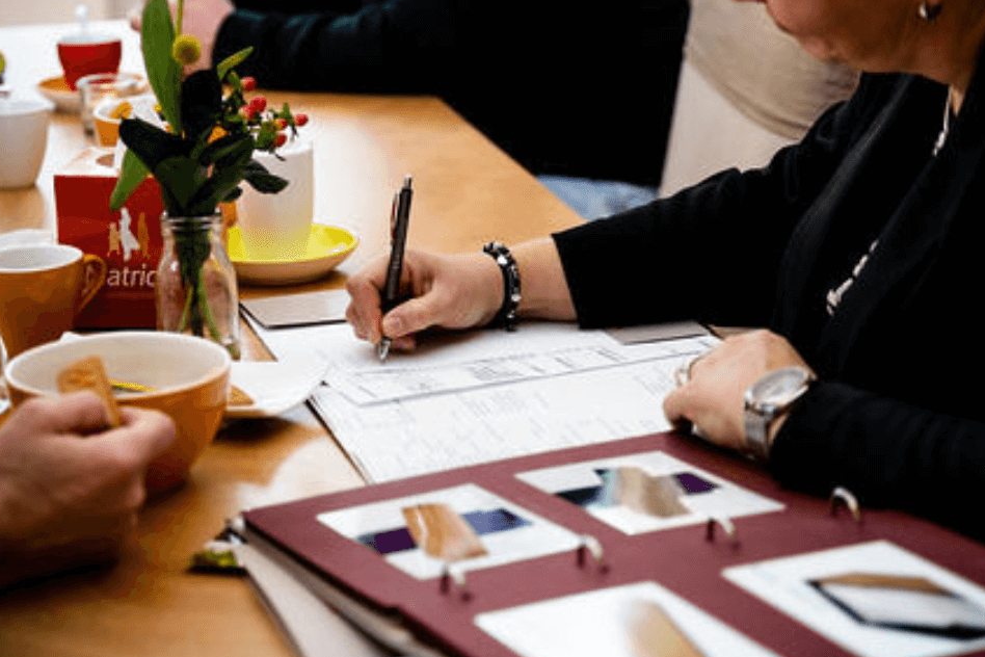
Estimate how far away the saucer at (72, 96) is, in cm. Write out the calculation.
Opposite edges: (38, 92), (148, 88)
Actual size ≈ 14.9 cm
Apparent size = √((148 - 38)² + (92 - 88)²) = 110 px
Focal length ≈ 1590 px
Distance = focal length · actual size / apparent size = 1590 · 14.9 / 110 = 215.4 cm
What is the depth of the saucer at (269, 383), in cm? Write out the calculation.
Opposite edges: (230, 379), (325, 372)
Actual size ≈ 6.9 cm
Apparent size = √((325 - 230)² + (379 - 372)²) = 95 px
Distance = focal length · actual size / apparent size = 1590 · 6.9 / 95 = 115.5 cm
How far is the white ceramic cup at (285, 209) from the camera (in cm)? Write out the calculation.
Opposite edges: (288, 141), (288, 259)
Actual size ≈ 10.9 cm
Apparent size = 259 - 141 = 118 px
Distance = focal length · actual size / apparent size = 1590 · 10.9 / 118 = 146.9 cm
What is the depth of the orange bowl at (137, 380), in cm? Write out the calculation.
Opposite edges: (8, 390), (230, 390)
Actual size ≈ 14.0 cm
Apparent size = 230 - 8 = 222 px
Distance = focal length · actual size / apparent size = 1590 · 14.0 / 222 = 100.3 cm
